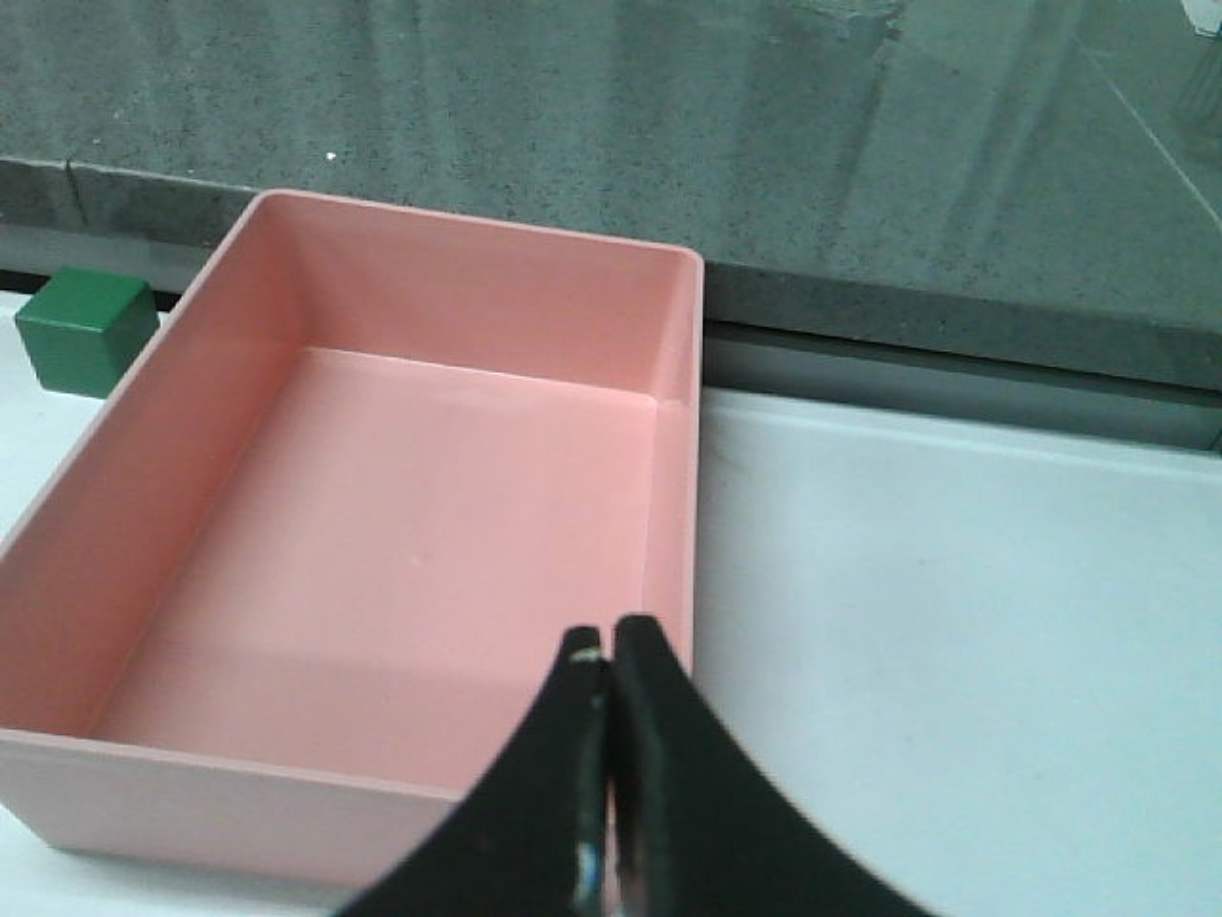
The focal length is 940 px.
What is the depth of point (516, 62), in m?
0.684
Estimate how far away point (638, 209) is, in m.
0.554
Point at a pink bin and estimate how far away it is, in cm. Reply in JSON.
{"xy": [678, 480], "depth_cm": 41.1}
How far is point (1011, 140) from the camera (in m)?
0.687
